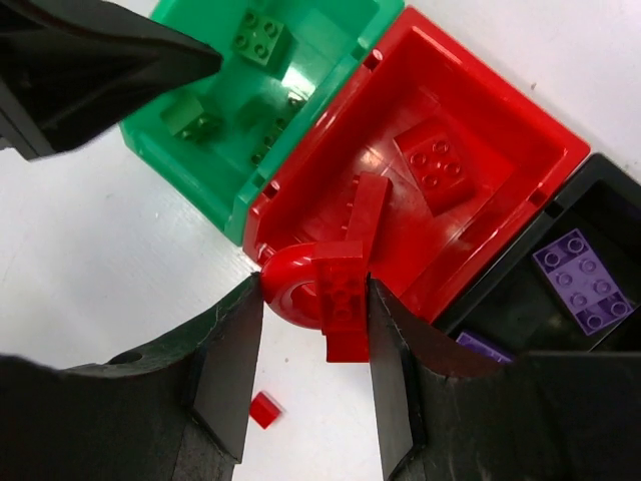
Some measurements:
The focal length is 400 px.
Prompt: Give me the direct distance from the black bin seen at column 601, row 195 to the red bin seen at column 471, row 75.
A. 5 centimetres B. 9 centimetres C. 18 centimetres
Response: B

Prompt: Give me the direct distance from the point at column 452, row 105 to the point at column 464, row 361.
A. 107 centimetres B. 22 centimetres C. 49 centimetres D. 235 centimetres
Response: B

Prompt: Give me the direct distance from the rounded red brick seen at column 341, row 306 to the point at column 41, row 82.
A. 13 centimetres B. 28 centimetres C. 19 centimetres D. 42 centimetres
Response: A

